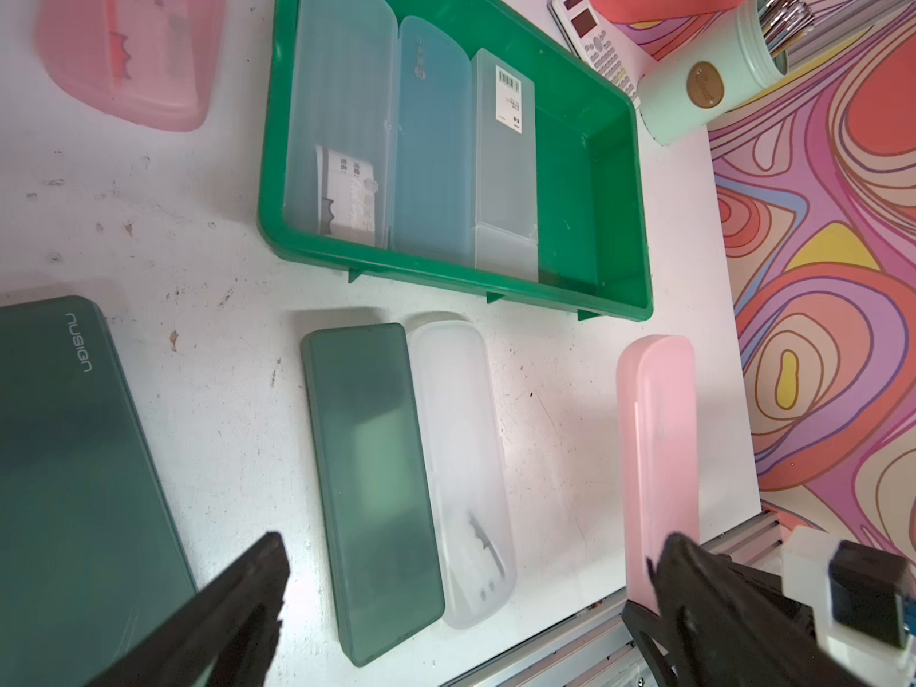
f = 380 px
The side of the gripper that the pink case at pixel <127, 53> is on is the left.
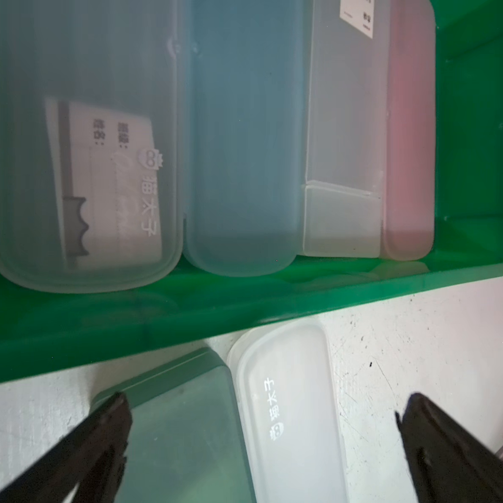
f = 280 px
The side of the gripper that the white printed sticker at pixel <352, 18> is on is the right.
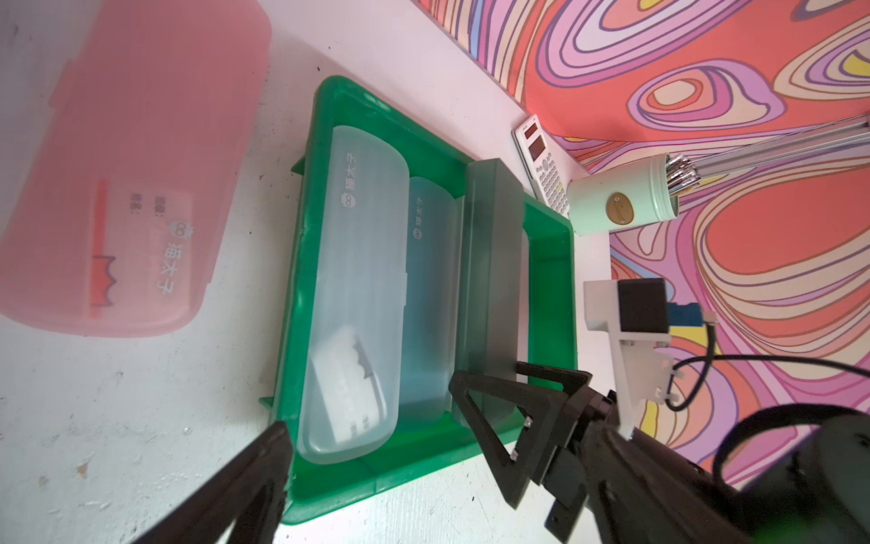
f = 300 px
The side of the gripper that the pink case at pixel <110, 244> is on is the left.
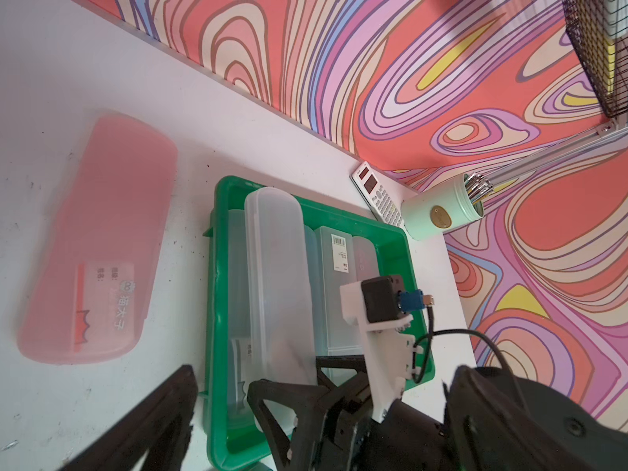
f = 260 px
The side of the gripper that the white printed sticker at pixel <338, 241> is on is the right.
